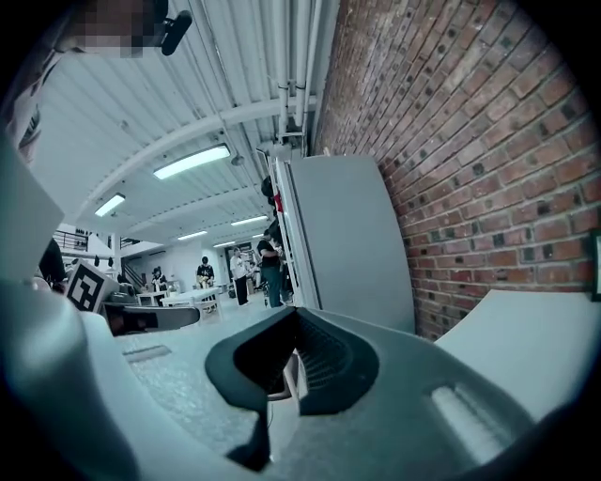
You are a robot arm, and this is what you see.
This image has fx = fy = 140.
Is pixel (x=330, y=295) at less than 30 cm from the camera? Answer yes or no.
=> no
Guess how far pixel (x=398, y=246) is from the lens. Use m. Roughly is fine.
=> 0.63
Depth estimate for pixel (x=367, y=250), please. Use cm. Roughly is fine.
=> 61
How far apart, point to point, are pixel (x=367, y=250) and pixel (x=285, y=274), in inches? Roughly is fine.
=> 28
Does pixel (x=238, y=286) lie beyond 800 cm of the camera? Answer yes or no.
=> no
